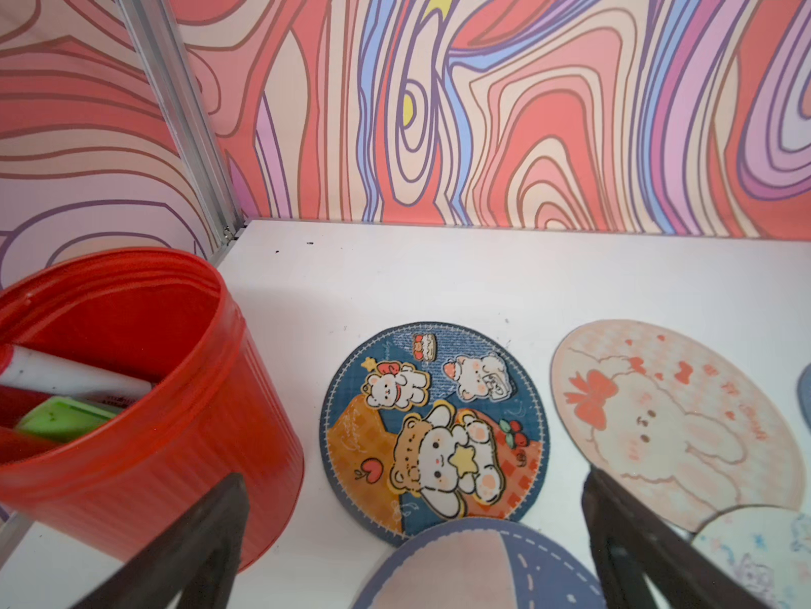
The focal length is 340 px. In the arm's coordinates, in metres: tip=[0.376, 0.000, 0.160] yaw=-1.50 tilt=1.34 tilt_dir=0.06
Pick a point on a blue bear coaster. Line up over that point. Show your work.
Blue bear coaster: at (435, 431)
Going straight down, the gripper lands: below the image
Error right in the image ≈ 0.025 m
Error up in the image ≈ 0.101 m
Image right, in the arm's axes = (cos(yaw), sin(yaw)) = (cos(-1.50), sin(-1.50)) = (0.071, -0.997)
Image up, in the arm's axes = (-sin(yaw), cos(yaw)) = (0.997, 0.071)
Move = error right * image right + error up * image up = 0.025 * (0.071, -0.997) + 0.101 * (0.997, 0.071) = (0.102, -0.018) m
Target = tip + move = (0.376, 0.000) + (0.102, -0.018) = (0.478, -0.018) m
Length of the move = sqrt(0.102^2 + (-0.018)^2) = 0.104 m
Lined up before moving (within 0.02 m)? 0.104 >= 0.02, so no
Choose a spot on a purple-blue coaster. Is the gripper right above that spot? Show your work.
Purple-blue coaster: at (474, 569)
Going straight down, the gripper lands: below the image
Error right in the image ≈ 0.043 m
Error up in the image ≈ 0.019 m
Image right, in the arm's axes = (cos(yaw), sin(yaw)) = (cos(-1.50), sin(-1.50)) = (0.071, -0.997)
Image up, in the arm's axes = (-sin(yaw), cos(yaw)) = (0.997, 0.071)
Move = error right * image right + error up * image up = 0.043 * (0.071, -0.997) + 0.019 * (0.997, 0.071) = (0.022, -0.042) m
Target = tip + move = (0.376, 0.000) + (0.022, -0.042) = (0.398, -0.042) m
Length of the move = sqrt(0.022^2 + (-0.042)^2) = 0.047 m
Lined up (within 0.02 m)? 0.047 >= 0.02, so no
